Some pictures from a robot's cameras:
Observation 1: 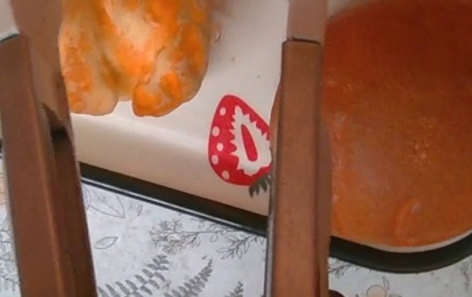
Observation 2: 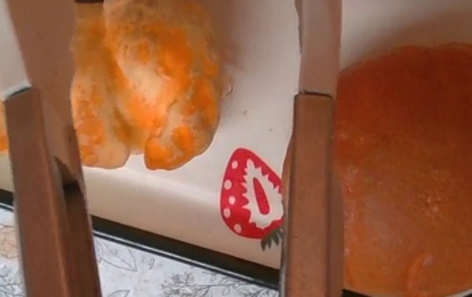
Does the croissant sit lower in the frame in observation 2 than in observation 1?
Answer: Yes.
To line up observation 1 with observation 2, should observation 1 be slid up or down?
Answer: Down.
